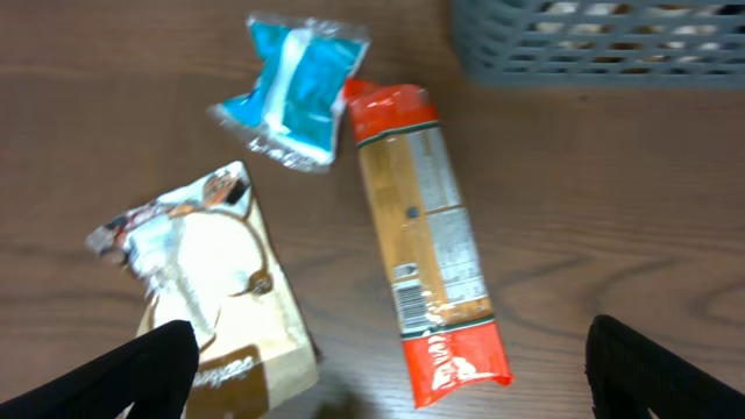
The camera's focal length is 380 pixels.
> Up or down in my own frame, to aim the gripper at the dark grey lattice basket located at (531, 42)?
up
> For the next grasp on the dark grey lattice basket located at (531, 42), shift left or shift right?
right
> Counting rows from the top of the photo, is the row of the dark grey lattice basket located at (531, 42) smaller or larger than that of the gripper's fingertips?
smaller
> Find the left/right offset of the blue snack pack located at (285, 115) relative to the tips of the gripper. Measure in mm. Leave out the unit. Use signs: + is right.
-78
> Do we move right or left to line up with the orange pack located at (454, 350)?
right
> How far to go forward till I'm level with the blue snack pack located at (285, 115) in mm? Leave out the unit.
262
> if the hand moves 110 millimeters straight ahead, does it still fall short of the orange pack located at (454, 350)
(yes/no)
yes
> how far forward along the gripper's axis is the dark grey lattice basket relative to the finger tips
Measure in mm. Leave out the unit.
251
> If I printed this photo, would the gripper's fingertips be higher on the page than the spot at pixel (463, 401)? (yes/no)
yes
